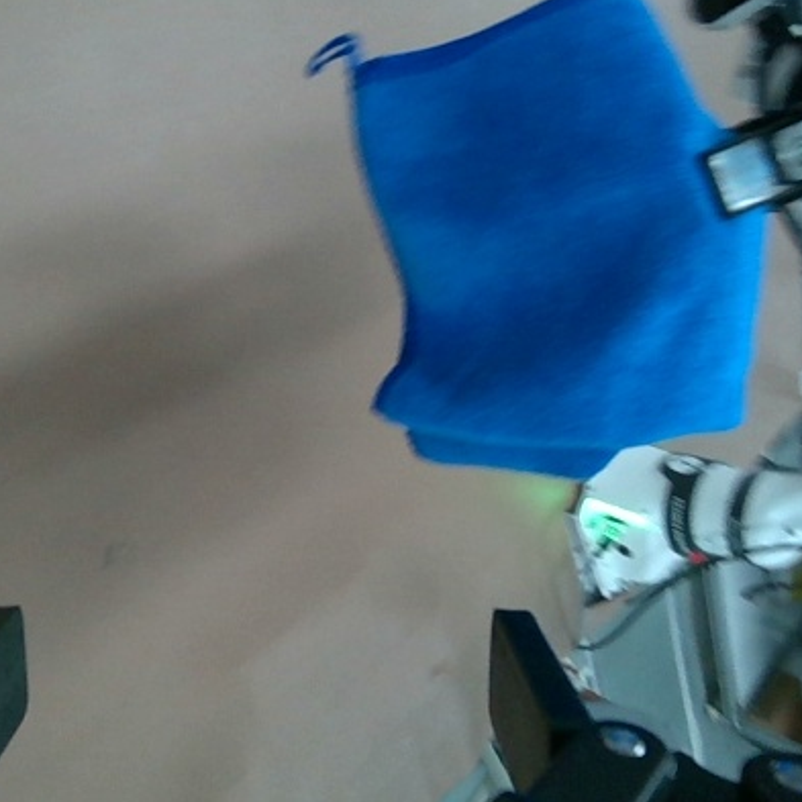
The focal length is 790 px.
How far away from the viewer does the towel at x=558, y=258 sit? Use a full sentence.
From the viewpoint of this photo, the towel at x=558, y=258 is 32 cm away.
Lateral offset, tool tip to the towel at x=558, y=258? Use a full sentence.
The lateral shift required before the jaws line up with the towel at x=558, y=258 is 11 cm to the right.
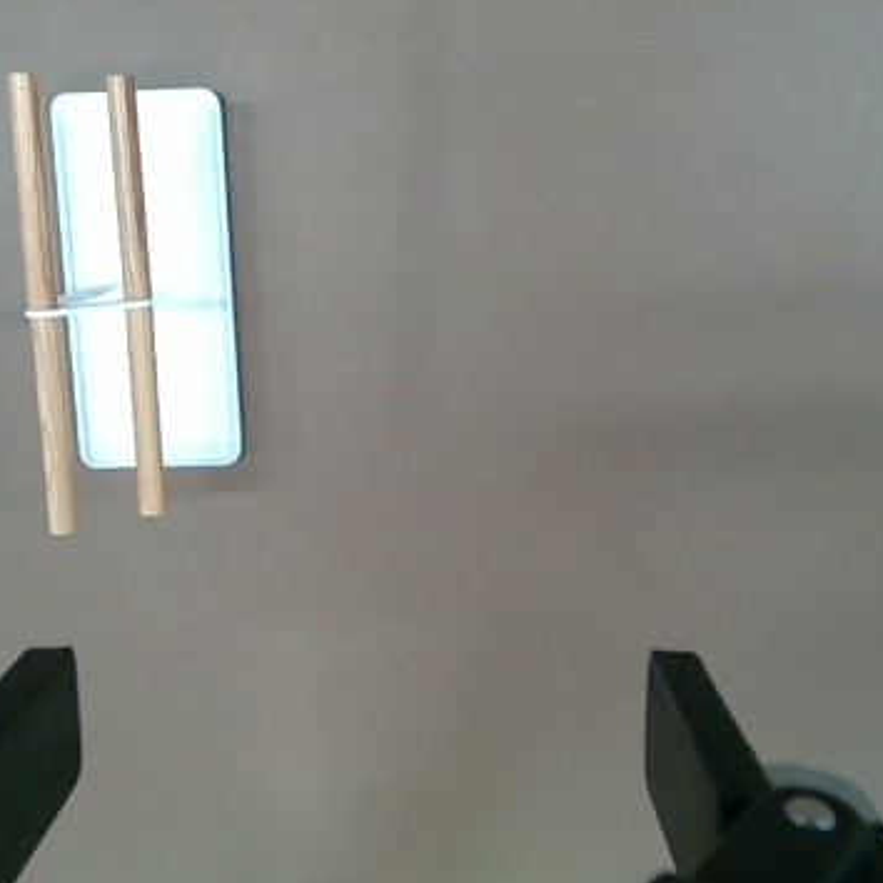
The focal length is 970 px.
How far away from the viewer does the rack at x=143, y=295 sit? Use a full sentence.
From the viewpoint of this photo, the rack at x=143, y=295 is 52 cm away.
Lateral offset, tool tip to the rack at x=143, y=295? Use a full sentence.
The lateral shift required before the jaws line up with the rack at x=143, y=295 is 14 cm to the left.
